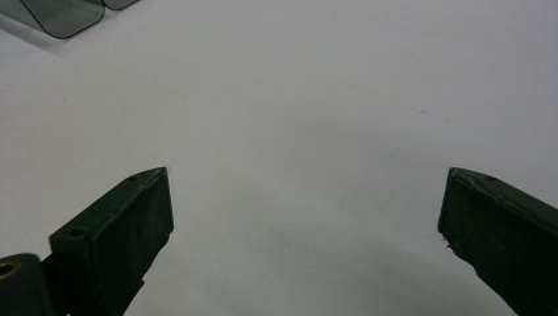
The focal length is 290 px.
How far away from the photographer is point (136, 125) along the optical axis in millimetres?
185

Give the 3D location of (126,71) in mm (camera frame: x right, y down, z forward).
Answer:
(-119, -68, 224)

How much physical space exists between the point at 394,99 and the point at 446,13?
0.390 feet

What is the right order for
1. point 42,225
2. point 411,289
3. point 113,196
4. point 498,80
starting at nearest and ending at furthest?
1. point 113,196
2. point 411,289
3. point 42,225
4. point 498,80

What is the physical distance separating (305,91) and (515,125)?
0.12m

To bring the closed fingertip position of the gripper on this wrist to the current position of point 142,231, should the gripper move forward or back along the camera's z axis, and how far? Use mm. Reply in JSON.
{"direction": "back", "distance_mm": 38}

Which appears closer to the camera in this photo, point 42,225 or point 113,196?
point 113,196

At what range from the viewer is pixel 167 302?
0.384ft

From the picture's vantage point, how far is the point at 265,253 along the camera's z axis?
126 mm

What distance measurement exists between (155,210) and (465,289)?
0.12 m

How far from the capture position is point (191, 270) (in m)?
0.12

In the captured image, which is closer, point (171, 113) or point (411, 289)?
point (411, 289)

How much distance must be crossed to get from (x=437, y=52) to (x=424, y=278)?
16.3cm

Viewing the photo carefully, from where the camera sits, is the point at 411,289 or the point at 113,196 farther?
the point at 411,289

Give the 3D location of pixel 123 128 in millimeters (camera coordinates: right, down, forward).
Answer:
(-100, -19, 184)

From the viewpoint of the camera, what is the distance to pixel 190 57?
8.98 inches

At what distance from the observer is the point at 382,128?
6.49 inches

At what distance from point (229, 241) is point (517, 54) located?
22.5 centimetres

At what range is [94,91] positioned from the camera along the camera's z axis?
0.21 meters

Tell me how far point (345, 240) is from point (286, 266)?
0.03 m

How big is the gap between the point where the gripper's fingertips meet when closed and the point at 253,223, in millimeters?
39

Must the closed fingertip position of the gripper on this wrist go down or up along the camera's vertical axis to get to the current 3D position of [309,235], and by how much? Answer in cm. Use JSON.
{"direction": "down", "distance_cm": 2.8}

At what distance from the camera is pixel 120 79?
218mm

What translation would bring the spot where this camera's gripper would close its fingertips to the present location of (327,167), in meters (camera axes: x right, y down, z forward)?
(0.017, -0.001, 0.039)

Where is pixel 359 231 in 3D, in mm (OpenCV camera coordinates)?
(37, 33, 129)

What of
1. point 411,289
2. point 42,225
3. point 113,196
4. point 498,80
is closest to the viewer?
point 113,196

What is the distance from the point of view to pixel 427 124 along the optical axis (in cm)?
16.4
